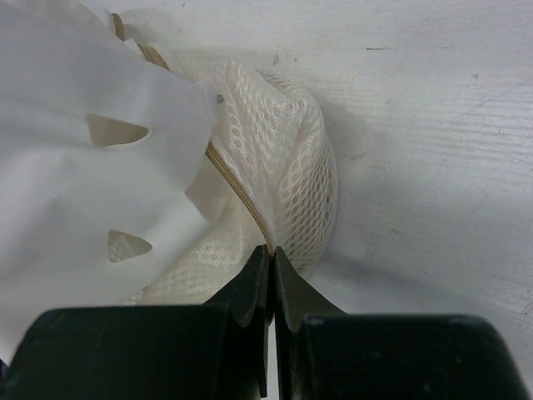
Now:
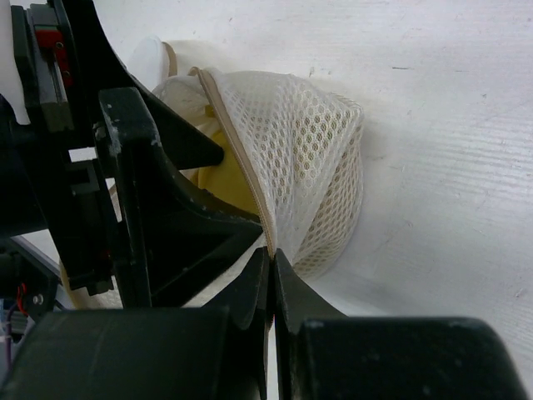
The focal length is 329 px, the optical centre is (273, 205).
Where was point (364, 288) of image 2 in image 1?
[351, 305]
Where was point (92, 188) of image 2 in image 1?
moved
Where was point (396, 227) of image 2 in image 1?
[382, 235]
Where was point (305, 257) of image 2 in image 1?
hidden
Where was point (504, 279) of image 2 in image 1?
[509, 293]
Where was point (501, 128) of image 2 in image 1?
[498, 115]
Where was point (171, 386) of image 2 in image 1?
on the gripper
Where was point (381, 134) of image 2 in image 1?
[359, 129]
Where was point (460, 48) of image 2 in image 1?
[444, 20]
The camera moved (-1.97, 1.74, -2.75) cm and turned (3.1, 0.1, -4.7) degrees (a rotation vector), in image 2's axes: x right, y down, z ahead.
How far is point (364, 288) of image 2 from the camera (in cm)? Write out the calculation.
In image 1: (351, 305)
Lens distortion: small
Corrected for the turn = (351, 305) rotated by (-3.1, -0.1, 4.7) degrees = (343, 331)
Parallax in y = 331 − 288 = 43 px
Pixels from centre = 331 − 205 = 126 px
Depth = (focal length × move down − pixels from centre × move ahead) / parallax = (329 × 1.74 − 126 × (-2.75)) / 43 = (572.46 − (-346.5)) / 43 = 918.96 / 43 = 21.4 cm
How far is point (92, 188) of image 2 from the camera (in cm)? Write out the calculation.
In image 1: it moved, so can't triangulate
Depth by eye ≈ 12.1 cm
